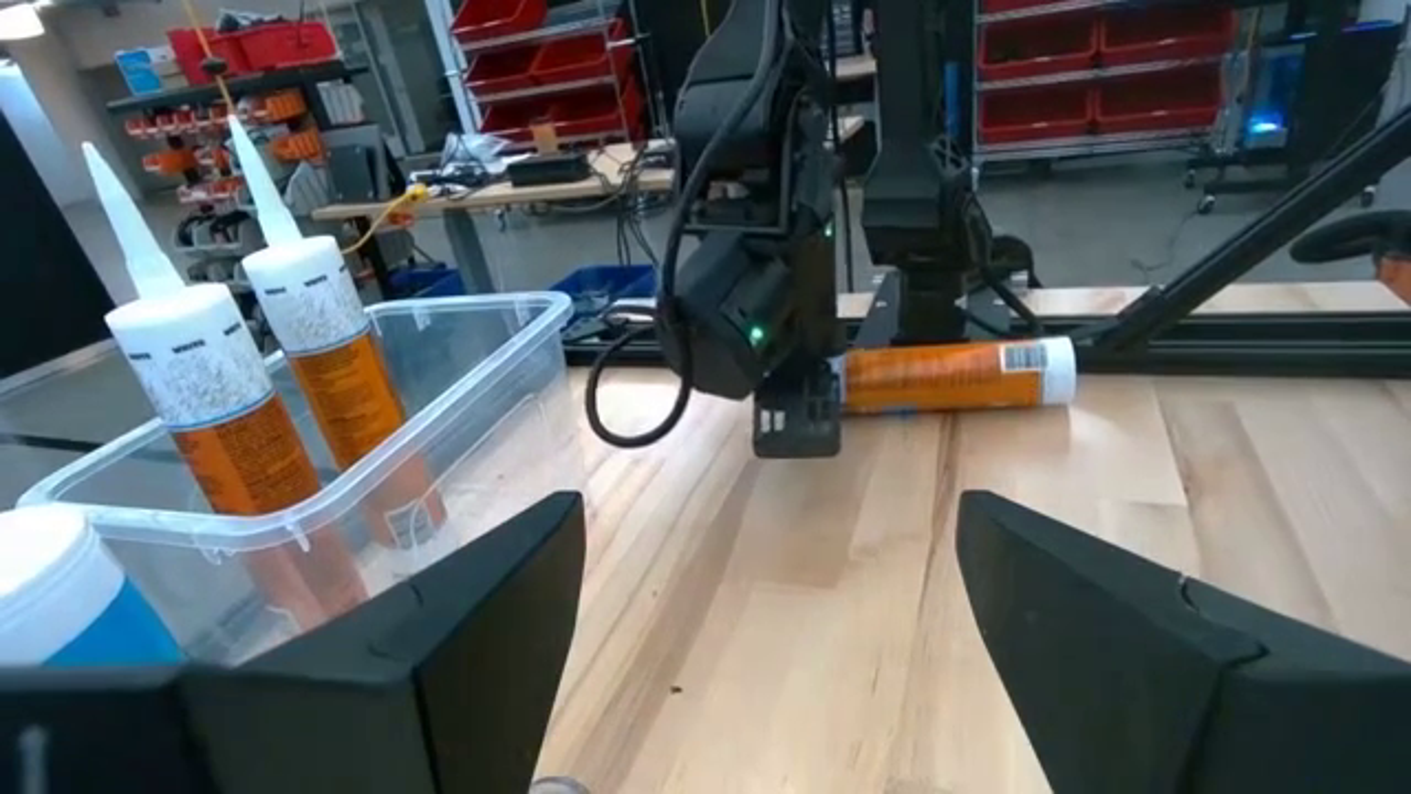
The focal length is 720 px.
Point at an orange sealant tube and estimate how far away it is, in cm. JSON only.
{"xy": [982, 373], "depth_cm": 50.9}
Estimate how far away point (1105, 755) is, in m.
0.07
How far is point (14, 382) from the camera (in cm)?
350.6
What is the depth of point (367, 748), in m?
0.05
